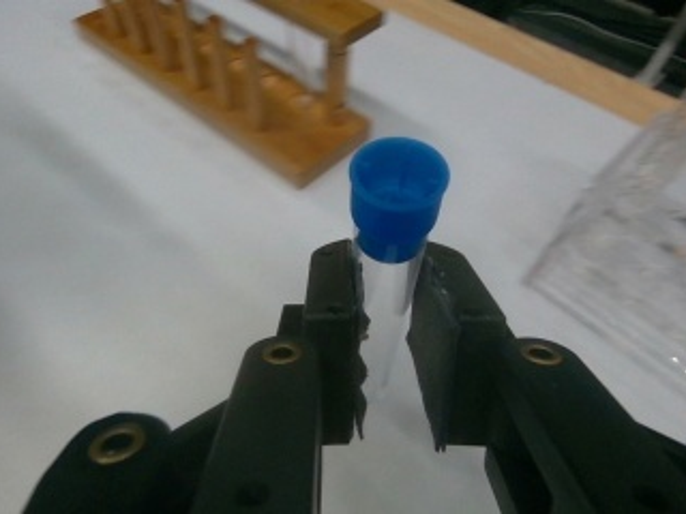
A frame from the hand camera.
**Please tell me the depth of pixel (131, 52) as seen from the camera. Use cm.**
32.8cm

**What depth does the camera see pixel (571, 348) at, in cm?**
22.7cm

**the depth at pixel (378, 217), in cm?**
6.3cm

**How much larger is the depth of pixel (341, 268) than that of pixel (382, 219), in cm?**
2.6cm

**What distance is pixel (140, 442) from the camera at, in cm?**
5.6cm

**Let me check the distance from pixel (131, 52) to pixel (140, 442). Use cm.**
34.4cm

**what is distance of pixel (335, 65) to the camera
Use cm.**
25.8cm

